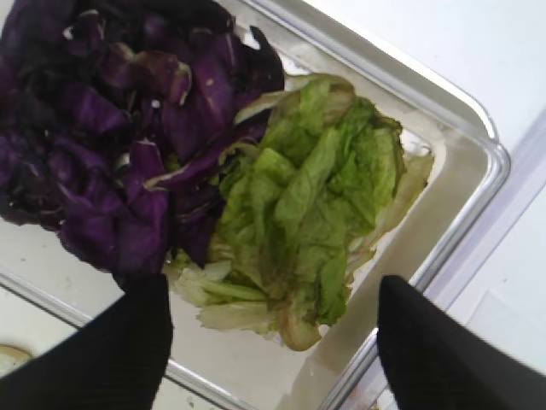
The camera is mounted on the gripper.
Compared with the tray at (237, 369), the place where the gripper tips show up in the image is higher.
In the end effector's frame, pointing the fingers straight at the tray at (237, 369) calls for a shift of 1.9 centimetres to the left and 9.0 centimetres down.
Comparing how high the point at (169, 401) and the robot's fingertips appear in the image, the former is lower.
